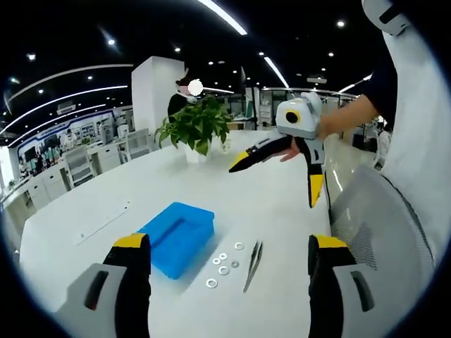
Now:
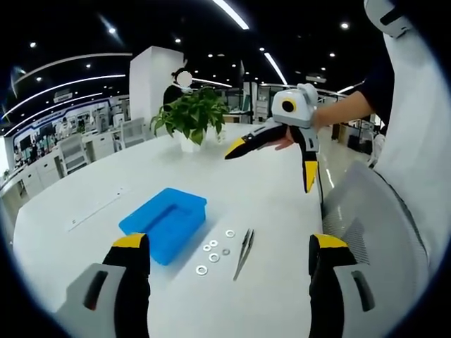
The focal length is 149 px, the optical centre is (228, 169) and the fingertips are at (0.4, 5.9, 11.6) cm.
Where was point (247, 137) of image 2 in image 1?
[251, 150]
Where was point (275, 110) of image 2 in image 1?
[279, 122]
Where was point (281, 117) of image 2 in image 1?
[285, 128]
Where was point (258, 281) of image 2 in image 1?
[267, 292]
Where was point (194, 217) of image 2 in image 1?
[202, 231]
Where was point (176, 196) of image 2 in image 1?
[184, 210]
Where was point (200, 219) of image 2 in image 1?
[208, 232]
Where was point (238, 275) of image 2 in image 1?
[248, 287]
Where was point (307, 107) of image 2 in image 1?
[311, 117]
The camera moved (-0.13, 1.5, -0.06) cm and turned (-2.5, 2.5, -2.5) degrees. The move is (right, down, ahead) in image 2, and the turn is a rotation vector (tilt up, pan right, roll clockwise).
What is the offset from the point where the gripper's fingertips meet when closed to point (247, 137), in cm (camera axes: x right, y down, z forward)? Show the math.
In image 1: (251, 150)
Lens distortion: small
With the camera's turn undone = (251, 150) rotated by (2.5, -2.5, 2.5) degrees = (245, 144)
Shift in y = 144 − 137 = 7 px, too small to triangulate
Depth by eye ≈ 28.2 cm
Right of the camera ≈ 3.7 cm
Down from the camera ≈ -6.2 cm
From the fingertips = (right, down, depth) − fingertips = (3.7, -6.2, 28.2) − (0.4, 5.9, 11.6) = (3.3, -12.1, 16.6) cm
Would the fingertips close on that exact spot? no
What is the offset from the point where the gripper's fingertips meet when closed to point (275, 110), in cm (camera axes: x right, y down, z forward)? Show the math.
In image 1: (279, 122)
Lens distortion: small
With the camera's turn undone = (279, 122) rotated by (2.5, -2.5, 2.5) degrees = (275, 118)
Shift in y = 118 − 110 = 8 px, too small to triangulate
Depth by eye ≈ 25.9 cm
Right of the camera ≈ 8.9 cm
Down from the camera ≈ -11.2 cm
From the fingertips = (right, down, depth) − fingertips = (8.9, -11.2, 25.9) − (0.4, 5.9, 11.6) = (8.5, -17.1, 14.3) cm
Would the fingertips close on that exact spot? no
